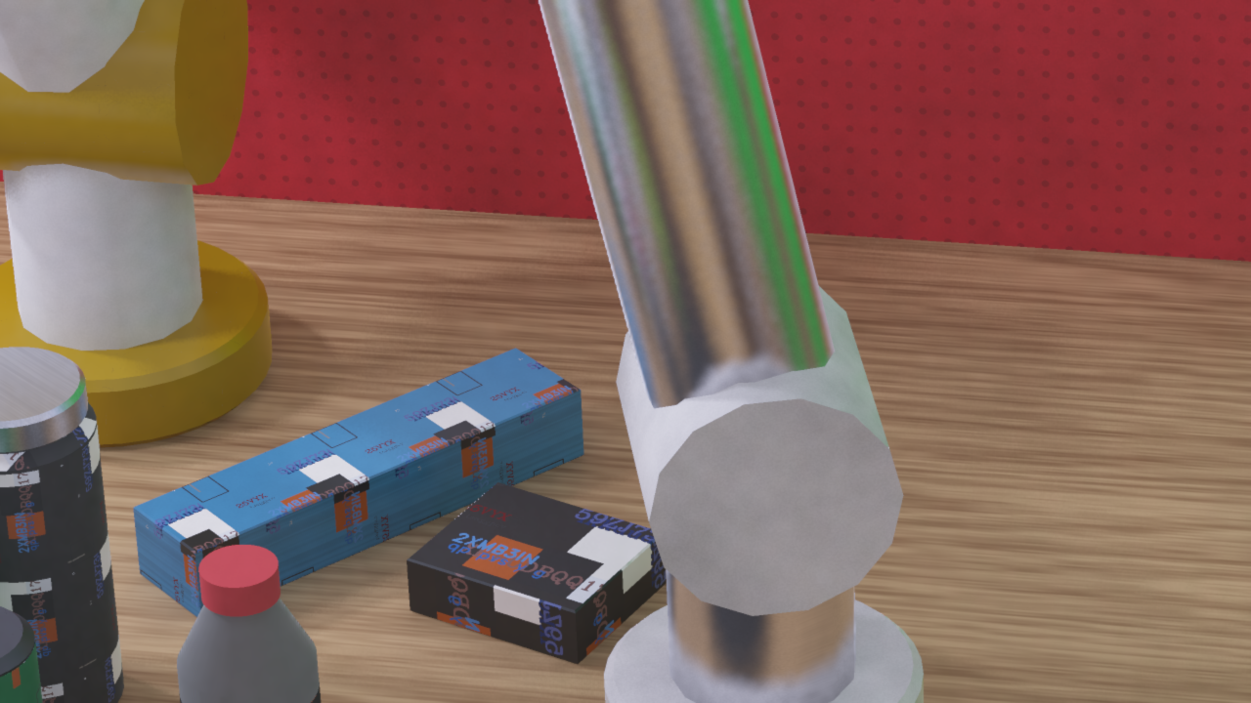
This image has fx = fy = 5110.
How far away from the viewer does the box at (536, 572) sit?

2.12 meters

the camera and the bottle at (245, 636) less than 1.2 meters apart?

no

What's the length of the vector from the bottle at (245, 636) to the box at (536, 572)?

0.22 meters

